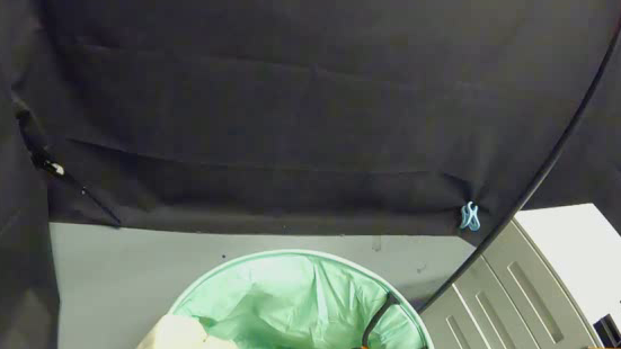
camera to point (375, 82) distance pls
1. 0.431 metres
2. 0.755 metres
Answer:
2
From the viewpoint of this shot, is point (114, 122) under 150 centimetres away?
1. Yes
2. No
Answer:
1
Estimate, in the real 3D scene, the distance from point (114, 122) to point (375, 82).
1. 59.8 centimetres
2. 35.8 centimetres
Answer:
1
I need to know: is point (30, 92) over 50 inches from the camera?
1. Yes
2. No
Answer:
2
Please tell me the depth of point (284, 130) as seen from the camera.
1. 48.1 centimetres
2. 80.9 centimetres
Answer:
2
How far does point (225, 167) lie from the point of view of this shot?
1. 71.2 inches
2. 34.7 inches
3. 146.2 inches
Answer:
2
